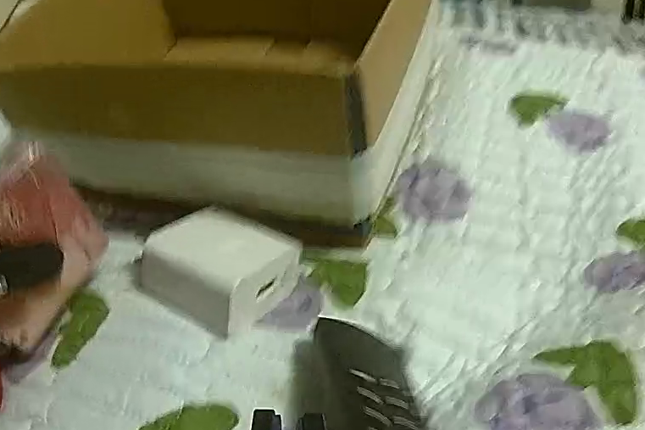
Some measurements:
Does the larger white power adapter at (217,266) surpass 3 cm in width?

Yes

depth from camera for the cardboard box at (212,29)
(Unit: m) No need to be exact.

~0.37 m

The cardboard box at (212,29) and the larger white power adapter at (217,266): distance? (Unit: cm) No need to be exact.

~26 cm

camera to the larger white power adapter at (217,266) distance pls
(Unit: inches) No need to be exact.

~8 in

